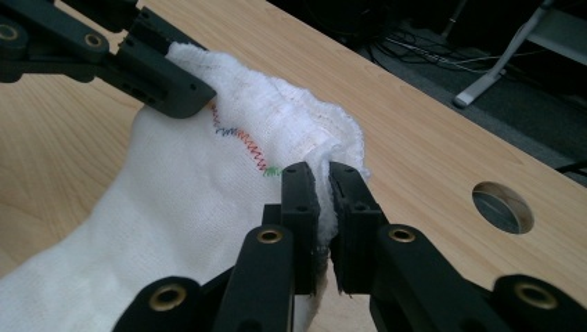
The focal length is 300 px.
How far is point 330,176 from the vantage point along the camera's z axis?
8.7 cm

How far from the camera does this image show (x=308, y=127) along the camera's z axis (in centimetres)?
9.6

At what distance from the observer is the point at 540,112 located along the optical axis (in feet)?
5.024

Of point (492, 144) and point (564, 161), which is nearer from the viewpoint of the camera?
point (492, 144)

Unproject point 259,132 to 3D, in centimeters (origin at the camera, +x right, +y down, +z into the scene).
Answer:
(-1.1, -1.1, 10.1)

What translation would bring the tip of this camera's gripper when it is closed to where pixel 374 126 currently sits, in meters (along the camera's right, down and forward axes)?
(0.069, -0.044, 0.174)

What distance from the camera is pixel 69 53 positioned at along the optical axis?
0.103m

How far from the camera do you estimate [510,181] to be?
26.4cm

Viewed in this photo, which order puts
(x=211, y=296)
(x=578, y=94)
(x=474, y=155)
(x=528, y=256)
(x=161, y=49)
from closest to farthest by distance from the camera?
1. (x=211, y=296)
2. (x=161, y=49)
3. (x=528, y=256)
4. (x=474, y=155)
5. (x=578, y=94)

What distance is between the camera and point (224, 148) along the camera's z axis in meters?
0.114

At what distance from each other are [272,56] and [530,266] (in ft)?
0.989

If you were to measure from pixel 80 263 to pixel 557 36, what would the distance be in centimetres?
196.4

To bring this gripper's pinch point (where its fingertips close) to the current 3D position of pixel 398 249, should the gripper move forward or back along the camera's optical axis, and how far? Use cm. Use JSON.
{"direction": "back", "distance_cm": 4.9}

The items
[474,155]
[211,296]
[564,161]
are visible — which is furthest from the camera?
[564,161]

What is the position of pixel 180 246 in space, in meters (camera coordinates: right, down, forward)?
(-0.045, 0.033, 0.122)

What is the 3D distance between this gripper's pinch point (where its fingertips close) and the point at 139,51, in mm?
84

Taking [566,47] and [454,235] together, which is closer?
[454,235]

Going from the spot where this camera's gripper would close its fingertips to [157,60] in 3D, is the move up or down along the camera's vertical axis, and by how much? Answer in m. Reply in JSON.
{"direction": "up", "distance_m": 0.048}

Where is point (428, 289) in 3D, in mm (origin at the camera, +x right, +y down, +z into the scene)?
(24, 22, 53)

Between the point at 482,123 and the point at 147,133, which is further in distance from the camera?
the point at 482,123

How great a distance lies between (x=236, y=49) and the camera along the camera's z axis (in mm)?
336

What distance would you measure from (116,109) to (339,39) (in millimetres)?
1522

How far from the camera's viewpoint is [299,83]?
31.1cm

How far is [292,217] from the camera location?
0.070m

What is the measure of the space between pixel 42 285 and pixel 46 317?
1.5 centimetres

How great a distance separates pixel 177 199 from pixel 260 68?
0.753ft

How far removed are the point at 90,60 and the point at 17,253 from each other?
143 mm
